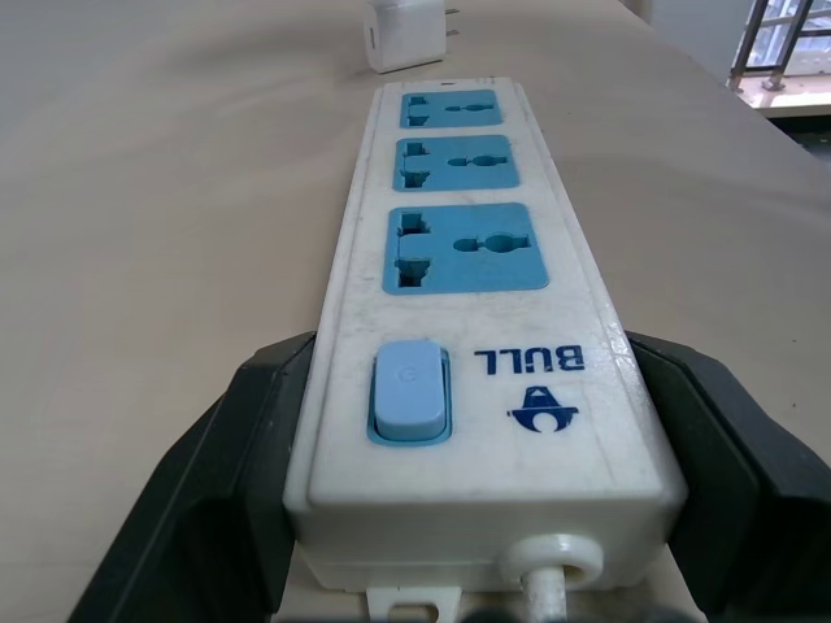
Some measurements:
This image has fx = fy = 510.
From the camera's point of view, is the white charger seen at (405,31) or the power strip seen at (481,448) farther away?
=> the white charger
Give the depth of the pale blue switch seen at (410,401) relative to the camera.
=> 75 mm
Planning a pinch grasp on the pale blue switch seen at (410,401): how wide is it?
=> 11 mm
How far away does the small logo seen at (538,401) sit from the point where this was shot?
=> 78 mm
